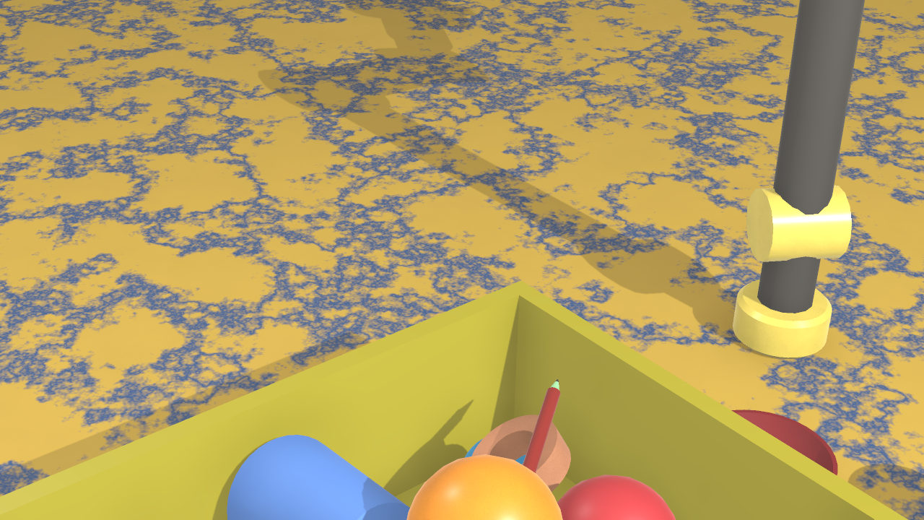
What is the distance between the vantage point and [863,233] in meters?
1.136

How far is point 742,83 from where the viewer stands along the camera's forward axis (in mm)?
1458

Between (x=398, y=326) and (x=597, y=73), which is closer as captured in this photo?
(x=398, y=326)

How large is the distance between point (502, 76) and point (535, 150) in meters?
0.210

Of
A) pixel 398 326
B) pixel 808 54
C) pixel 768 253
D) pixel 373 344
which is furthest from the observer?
pixel 398 326

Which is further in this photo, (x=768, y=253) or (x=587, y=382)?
(x=768, y=253)

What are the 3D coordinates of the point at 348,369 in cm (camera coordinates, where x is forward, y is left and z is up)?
(73.0, 6.8, -6.5)

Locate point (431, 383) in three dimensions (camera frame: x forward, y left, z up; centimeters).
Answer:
(78.3, 2.0, -7.9)

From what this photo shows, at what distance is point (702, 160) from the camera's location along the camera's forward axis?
1269mm

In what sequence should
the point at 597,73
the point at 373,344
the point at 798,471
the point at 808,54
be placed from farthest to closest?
the point at 597,73 > the point at 808,54 > the point at 373,344 > the point at 798,471

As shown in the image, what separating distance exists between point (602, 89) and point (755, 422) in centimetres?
65.7

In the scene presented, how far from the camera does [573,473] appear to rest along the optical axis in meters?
0.817

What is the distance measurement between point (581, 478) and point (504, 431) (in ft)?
0.315

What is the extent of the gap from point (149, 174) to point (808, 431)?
0.700m

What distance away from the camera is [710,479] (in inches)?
27.93

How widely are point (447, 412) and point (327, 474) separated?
0.504 feet

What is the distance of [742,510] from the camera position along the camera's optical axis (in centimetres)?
69.6

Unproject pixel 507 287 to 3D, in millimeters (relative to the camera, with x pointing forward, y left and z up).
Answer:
(811, -30, -18)

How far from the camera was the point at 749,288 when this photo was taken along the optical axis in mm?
980

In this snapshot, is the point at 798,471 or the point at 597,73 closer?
the point at 798,471

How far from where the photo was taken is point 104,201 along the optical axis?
1.172 meters

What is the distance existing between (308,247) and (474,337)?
34.6 centimetres

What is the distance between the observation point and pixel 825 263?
1.086 m
